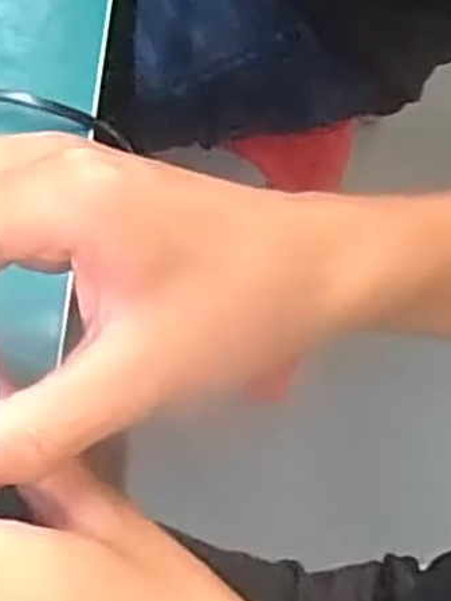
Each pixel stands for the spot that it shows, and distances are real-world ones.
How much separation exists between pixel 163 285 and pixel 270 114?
60.5 cm

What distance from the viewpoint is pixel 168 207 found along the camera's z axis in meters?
0.237

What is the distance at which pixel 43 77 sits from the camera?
0.398 metres

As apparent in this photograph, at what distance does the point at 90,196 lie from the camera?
0.228m

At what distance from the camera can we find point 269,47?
730 millimetres

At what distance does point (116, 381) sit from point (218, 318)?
0.030 m

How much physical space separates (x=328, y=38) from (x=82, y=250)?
551 mm

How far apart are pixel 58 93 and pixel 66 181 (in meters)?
0.180

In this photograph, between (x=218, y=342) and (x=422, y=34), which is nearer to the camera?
(x=218, y=342)

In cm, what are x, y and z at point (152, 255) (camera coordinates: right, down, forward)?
(-1.8, -1.1, 23.4)

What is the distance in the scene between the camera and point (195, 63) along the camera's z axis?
2.412ft

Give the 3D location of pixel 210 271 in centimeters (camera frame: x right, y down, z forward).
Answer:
(-0.4, -0.8, 23.9)

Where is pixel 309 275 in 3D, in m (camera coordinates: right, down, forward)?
(0.022, -0.007, 0.258)

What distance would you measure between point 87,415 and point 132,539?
1.42 inches

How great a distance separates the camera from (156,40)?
73.2 cm

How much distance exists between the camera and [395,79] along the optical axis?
0.825 metres

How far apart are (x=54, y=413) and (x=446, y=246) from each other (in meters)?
0.135

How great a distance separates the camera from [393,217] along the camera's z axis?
0.293 m

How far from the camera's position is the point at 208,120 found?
807 mm
